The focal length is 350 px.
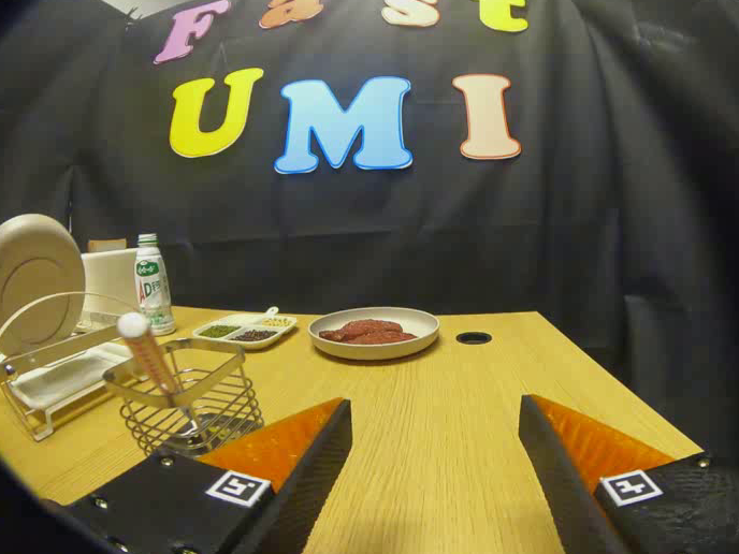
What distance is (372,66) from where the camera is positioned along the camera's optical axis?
2.625ft

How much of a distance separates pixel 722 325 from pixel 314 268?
927 millimetres

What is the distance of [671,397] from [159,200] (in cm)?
142.0

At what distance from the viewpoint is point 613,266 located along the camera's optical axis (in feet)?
2.277

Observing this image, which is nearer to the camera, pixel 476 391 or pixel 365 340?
pixel 476 391

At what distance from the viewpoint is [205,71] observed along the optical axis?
83.1 cm

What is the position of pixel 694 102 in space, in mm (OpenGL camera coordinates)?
(642, 424, -395)

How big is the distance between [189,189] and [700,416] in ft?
4.572

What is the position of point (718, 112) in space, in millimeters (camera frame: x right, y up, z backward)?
(646, 375, -341)

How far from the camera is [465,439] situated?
23.5cm

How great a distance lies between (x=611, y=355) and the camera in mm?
703

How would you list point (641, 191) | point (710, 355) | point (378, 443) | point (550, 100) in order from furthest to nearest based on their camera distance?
point (550, 100) > point (641, 191) > point (710, 355) > point (378, 443)

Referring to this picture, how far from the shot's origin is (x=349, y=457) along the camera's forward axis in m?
0.223

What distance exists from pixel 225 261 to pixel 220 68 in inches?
26.78

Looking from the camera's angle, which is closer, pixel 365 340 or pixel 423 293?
pixel 365 340

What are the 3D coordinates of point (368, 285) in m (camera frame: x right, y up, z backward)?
(-0.002, -0.022, -0.847)

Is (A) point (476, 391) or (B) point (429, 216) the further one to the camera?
(B) point (429, 216)

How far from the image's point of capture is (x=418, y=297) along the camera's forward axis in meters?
0.839

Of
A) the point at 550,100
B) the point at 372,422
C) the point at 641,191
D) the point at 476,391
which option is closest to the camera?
the point at 372,422

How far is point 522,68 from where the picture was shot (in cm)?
75.1

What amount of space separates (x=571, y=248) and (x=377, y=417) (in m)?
0.710

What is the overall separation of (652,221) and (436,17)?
36.07 inches

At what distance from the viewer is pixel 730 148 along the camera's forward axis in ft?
1.116
